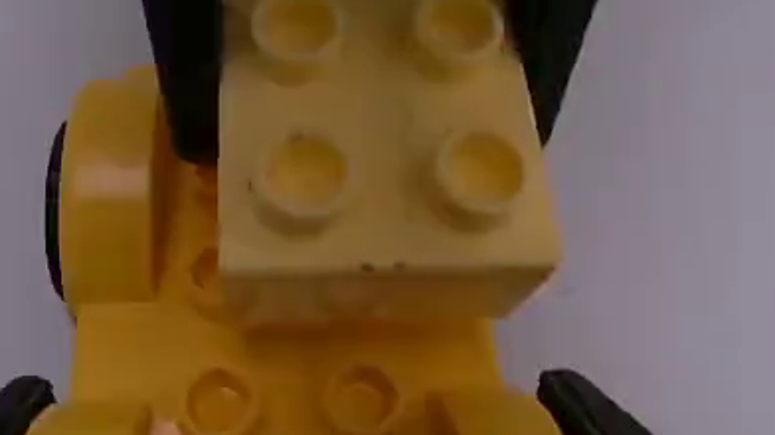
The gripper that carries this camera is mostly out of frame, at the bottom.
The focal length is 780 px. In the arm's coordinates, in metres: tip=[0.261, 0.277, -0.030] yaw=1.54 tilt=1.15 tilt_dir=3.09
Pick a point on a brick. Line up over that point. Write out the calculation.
Brick: pixel (388, 127)
Spot straight below the gripper: (306, 420)
Offset right in the image ≈ 0.006 m
Offset up in the image ≈ 0.015 m
Image right, in the arm's axes = (cos(yaw), sin(yaw)) = (cos(1.54), sin(1.54)) = (0.031, 1.000)
Image up, in the arm's axes = (-sin(yaw), cos(yaw)) = (-1.000, 0.031)
Move = offset right × image right + offset up × image up = 0.006 × (0.031, 1.000) + 0.015 × (-1.000, 0.031) = (-0.015, 0.006) m
Goal = tip + move = (0.261, 0.277) + (-0.015, 0.006) = (0.246, 0.283) m
Length of the move = √((-0.015)² + 0.006²) = 0.016 m
Lined up to begin with (within 0.02 m)? 0.016 < 0.02, so yes
